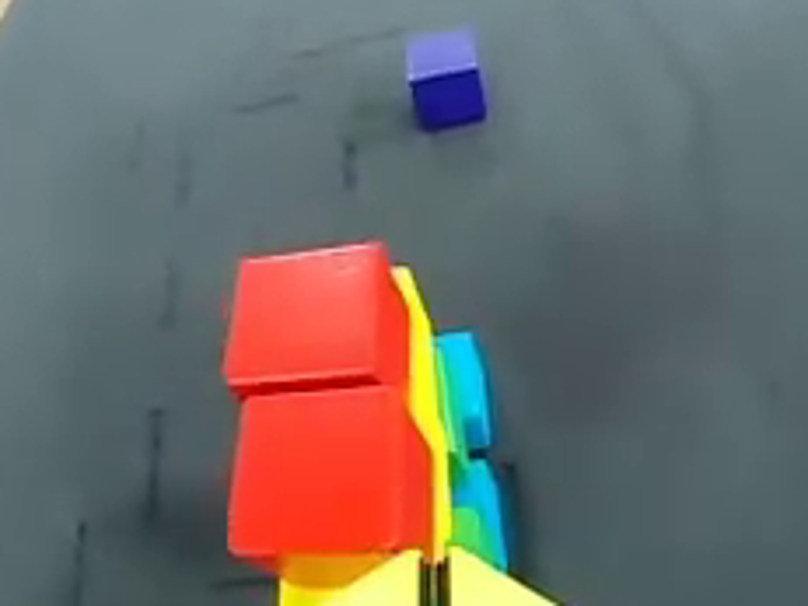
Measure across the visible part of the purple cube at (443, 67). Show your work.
Actual size ≈ 4.3 cm
Edges: (437, 32), (454, 125)
Apparent size = sqrt((454 - 437)^2 + (125 - 32)^2) = 95 px
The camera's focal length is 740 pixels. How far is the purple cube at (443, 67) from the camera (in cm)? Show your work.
Distance from the camera = focal length * actual size / apparent size = 740 * 4.3 / 95 = 33.5 cm
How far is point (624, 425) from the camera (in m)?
0.237
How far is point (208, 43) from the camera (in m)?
0.407
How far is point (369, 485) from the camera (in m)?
0.118
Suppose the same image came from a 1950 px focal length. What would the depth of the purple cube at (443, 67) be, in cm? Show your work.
Distance from the camera = focal length * actual size / apparent size = 1950 * 4.3 / 95 = 88.3 cm
